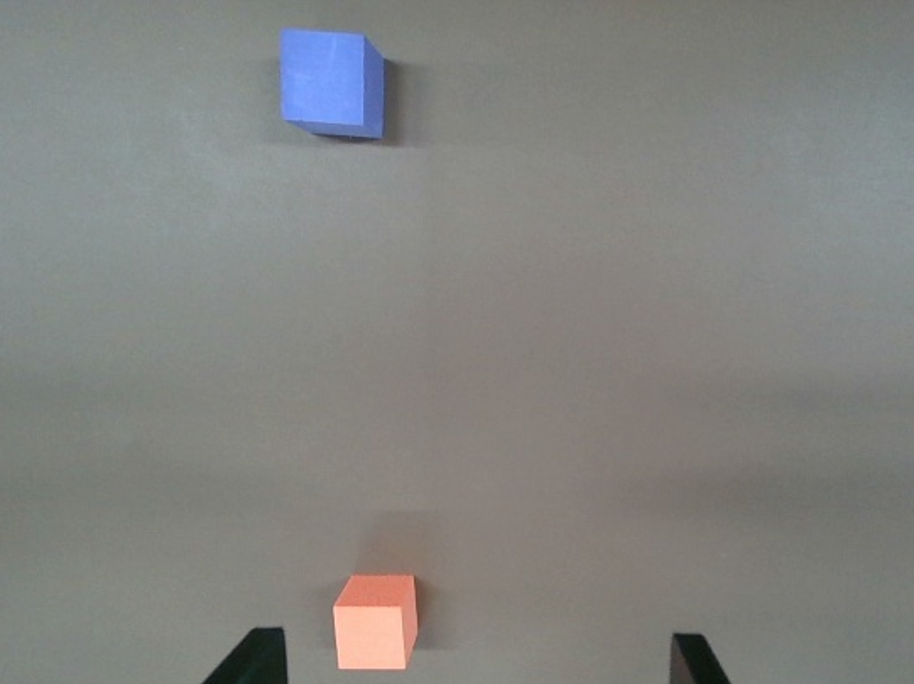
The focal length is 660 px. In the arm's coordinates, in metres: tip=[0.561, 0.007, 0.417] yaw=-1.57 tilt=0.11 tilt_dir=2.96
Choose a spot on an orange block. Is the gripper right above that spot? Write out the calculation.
Orange block: pixel (375, 615)
Spot straight below the gripper: (520, 371)
Gap right in the picture: about -0.126 m
Gap up in the picture: about -0.206 m
Picture right, in the arm's axes = (cos(yaw), sin(yaw)) = (cos(-1.57), sin(-1.57)) = (0.001, -1.000)
Picture up, in the arm's axes = (-sin(yaw), cos(yaw)) = (1.000, 0.001)
Move = gap right * picture right + gap up * picture up = -0.126 * (0.001, -1.000) + (-0.206) * (1.000, 0.001) = (-0.206, 0.126) m
New position = tip + move = (0.561, 0.007) + (-0.206, 0.126) = (0.355, 0.133) m
Length of the move = sqrt((-0.206)^2 + 0.126^2) = 0.241 m
Lined up (within 0.02 m)? 0.241 >= 0.02, so no
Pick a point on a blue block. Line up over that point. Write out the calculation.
Blue block: pixel (330, 68)
Spot straight below the gripper: (520, 371)
Gap right in the picture: about -0.130 m
Gap up in the picture: about 0.229 m
Picture right, in the arm's axes = (cos(yaw), sin(yaw)) = (cos(-1.57), sin(-1.57)) = (0.001, -1.000)
Picture up, in the arm's axes = (-sin(yaw), cos(yaw)) = (1.000, 0.001)
Move = gap right * picture right + gap up * picture up = -0.130 * (0.001, -1.000) + 0.229 * (1.000, 0.001) = (0.229, 0.130) m
New position = tip + move = (0.561, 0.007) + (0.229, 0.130) = (0.790, 0.137) m
Length of the move = sqrt(0.229^2 + 0.130^2) = 0.263 m
Lined up to begin with (within 0.02 m)? 0.263 >= 0.02, so no
